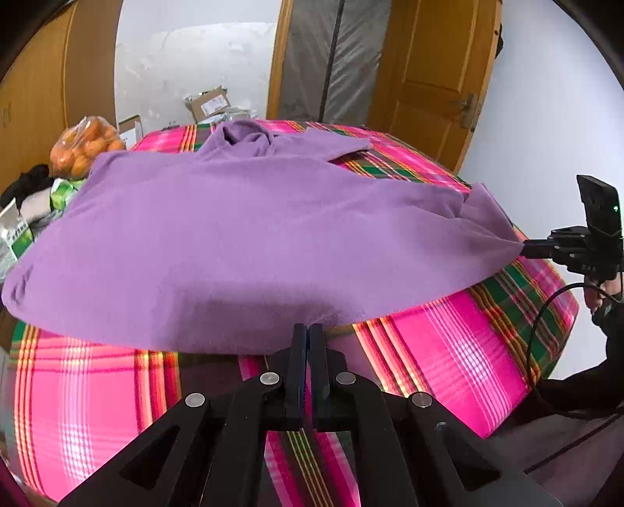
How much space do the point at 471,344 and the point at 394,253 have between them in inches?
4.08

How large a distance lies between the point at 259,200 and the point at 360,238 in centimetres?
9.9

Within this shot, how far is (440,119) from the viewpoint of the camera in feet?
3.062

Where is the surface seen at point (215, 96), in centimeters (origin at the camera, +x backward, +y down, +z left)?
(-95.0, -89.2, 49.4)

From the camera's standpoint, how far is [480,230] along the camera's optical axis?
9.14 inches

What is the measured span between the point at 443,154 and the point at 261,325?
1.251 metres

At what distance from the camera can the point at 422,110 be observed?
104.3cm

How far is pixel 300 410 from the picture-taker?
0.213 feet

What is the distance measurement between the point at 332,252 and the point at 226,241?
0.083 metres

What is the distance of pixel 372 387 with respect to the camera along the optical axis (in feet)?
0.229

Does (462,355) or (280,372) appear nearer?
(280,372)

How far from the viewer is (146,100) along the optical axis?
2.881 feet

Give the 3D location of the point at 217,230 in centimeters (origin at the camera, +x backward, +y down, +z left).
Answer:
(-18.2, -3.0, 7.5)

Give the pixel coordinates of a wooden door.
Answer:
(437,74)

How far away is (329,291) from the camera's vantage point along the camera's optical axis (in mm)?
161

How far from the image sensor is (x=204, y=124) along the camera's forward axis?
51.9 cm

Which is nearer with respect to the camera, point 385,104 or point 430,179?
point 430,179

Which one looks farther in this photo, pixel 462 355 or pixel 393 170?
pixel 393 170

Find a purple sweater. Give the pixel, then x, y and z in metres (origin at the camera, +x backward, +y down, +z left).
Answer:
[242,229], at (-0.188, -0.031, 0.055)
